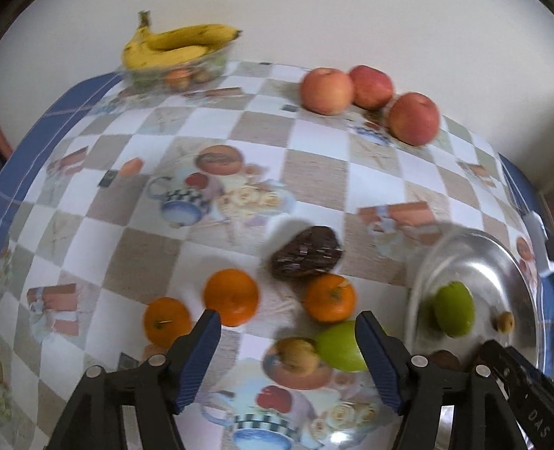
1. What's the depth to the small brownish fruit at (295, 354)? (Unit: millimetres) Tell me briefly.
The distance from the camera to the small brownish fruit at (295, 354) is 138 mm.
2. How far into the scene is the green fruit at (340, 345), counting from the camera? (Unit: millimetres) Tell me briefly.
From the lens, the green fruit at (340, 345) is about 131 mm away.
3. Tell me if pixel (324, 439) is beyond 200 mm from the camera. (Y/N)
N
